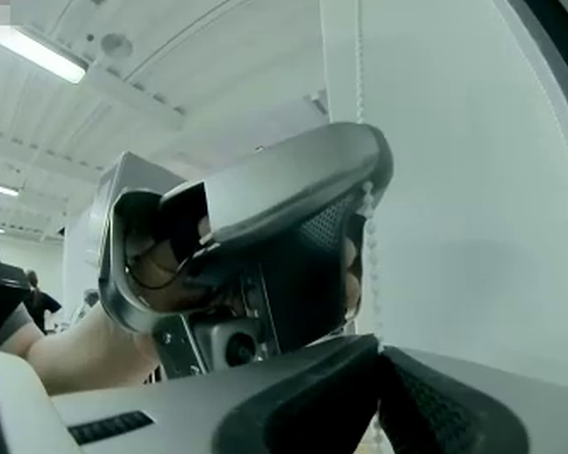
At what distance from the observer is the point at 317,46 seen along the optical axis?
1.524m

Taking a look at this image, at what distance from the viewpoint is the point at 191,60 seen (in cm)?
168.3

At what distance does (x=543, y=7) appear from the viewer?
11.3 centimetres

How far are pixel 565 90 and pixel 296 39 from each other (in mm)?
1762

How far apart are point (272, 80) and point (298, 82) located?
0.683 feet

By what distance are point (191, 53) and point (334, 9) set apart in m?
1.743

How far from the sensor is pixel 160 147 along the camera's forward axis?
242.6 centimetres

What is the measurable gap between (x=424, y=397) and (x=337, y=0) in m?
0.442

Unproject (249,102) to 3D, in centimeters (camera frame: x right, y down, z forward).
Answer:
(-30.1, -92.1, 190.9)

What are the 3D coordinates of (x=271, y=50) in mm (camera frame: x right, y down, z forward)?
(-157, -1174, 1588)

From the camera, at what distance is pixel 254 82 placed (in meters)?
1.873

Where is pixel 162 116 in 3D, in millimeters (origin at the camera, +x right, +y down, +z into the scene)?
(-1078, -905, 2170)

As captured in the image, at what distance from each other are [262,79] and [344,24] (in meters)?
1.781

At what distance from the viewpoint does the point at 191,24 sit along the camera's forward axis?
1.391m

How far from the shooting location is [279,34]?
1460 mm

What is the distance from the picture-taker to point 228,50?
5.245 feet

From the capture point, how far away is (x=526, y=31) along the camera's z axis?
0.140 meters

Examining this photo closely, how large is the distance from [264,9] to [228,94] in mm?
795
